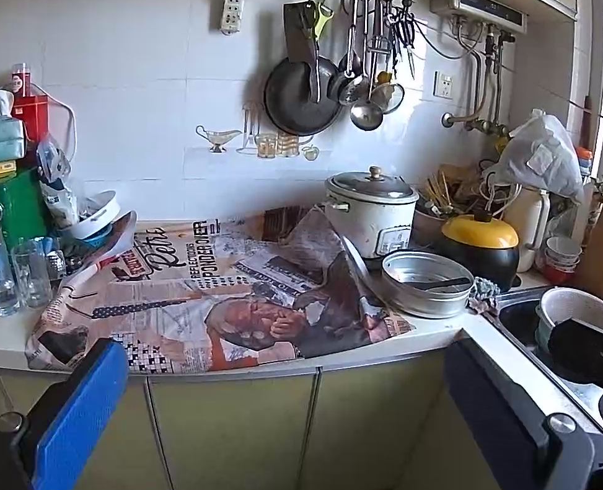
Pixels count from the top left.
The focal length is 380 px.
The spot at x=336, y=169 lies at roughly 47 inches from the camera.
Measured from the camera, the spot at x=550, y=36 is 38 inches away.
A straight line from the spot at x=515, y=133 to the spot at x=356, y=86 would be 20 inches long.
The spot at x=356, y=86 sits 40 inches from the camera.
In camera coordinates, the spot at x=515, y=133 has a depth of 39 inches.
